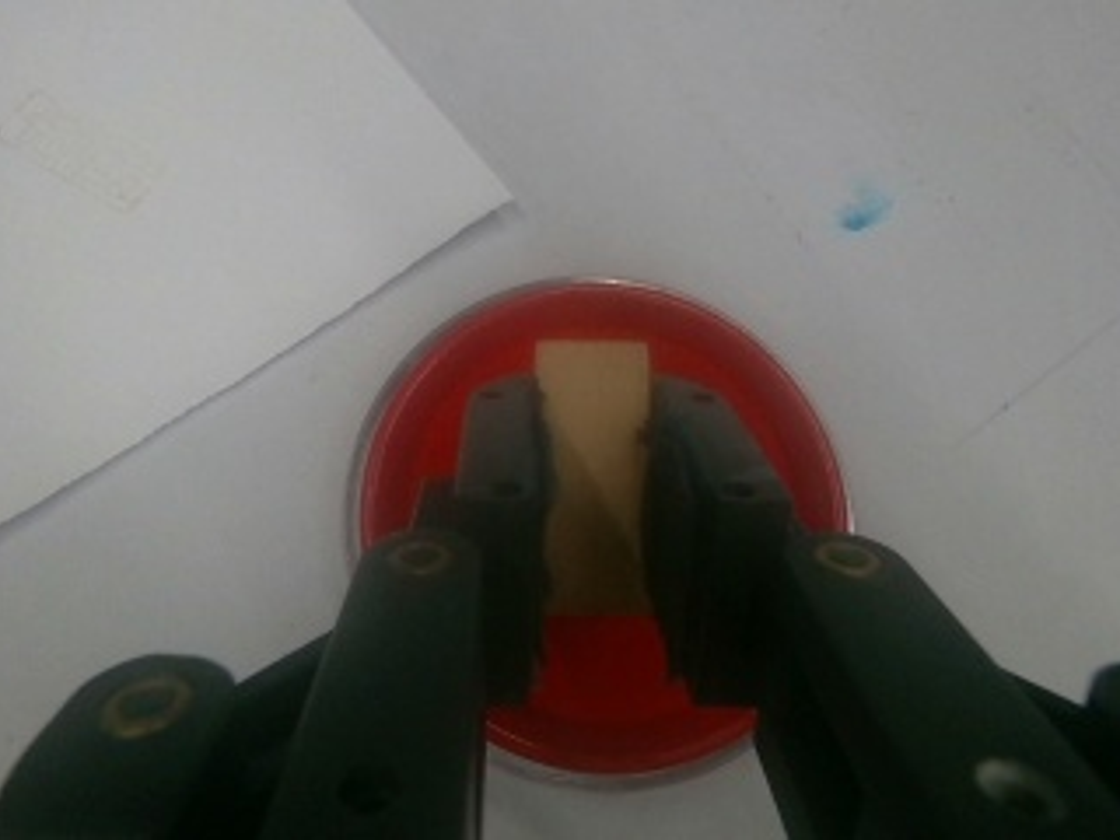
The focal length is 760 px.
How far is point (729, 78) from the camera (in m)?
0.158
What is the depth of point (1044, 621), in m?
0.132
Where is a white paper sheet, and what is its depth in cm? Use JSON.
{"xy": [113, 183], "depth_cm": 14.1}
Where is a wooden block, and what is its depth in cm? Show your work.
Location: (593, 372)
Edges: (593, 344), (593, 614)
Apparent span = 614 - 344 = 270 px
Real span ≈ 3.4 cm
Depth = focal length * real span / apparent span = 760 * 3.4 / 270 = 9.6 cm
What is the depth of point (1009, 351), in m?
0.146
